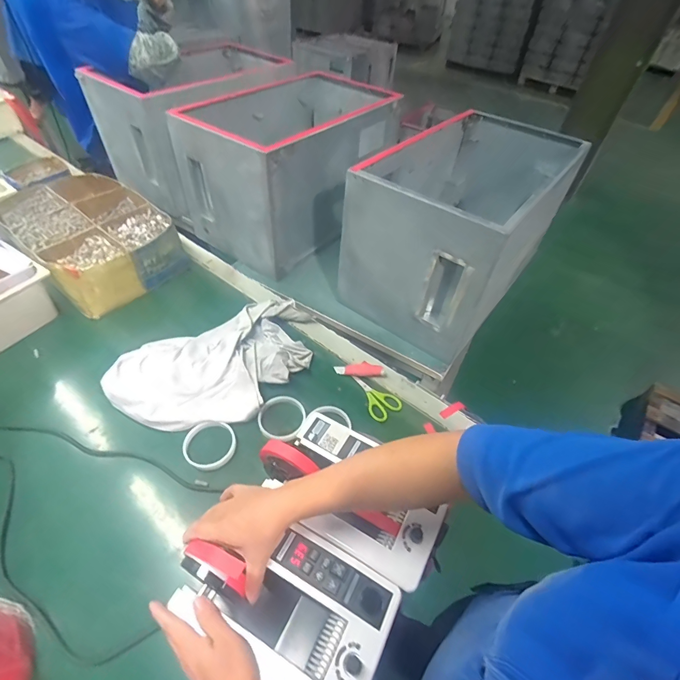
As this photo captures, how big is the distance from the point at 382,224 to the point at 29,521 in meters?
0.733

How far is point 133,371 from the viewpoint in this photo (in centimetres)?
66.3

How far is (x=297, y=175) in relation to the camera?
841 millimetres

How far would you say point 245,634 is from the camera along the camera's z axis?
0.365 meters

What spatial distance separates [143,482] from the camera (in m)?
0.588

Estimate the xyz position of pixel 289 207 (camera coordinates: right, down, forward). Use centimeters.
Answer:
(-11.6, -30.2, 85.0)

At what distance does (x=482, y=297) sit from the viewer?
0.668 m

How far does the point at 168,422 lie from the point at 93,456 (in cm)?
12.5

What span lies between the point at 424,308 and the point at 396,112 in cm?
64.9

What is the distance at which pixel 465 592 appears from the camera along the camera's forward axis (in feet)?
1.945

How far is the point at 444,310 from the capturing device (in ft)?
2.478

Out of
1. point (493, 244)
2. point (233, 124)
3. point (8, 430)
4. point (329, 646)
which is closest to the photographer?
point (329, 646)

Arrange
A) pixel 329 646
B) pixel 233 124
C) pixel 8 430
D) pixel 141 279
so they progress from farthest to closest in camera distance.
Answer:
pixel 233 124
pixel 141 279
pixel 8 430
pixel 329 646

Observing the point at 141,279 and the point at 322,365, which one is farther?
the point at 141,279

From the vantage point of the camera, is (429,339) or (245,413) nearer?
(245,413)

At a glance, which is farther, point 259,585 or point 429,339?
point 429,339

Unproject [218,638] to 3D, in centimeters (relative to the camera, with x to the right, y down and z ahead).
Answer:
(-11.2, 27.5, 34.5)

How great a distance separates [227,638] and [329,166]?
89.9 centimetres

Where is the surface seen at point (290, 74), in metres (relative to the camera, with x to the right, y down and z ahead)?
(-0.139, -0.749, 1.053)

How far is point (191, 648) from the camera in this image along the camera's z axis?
343mm

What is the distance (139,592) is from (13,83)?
2.484 m

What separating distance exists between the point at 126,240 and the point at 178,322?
0.216m

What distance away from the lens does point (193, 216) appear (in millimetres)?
1009
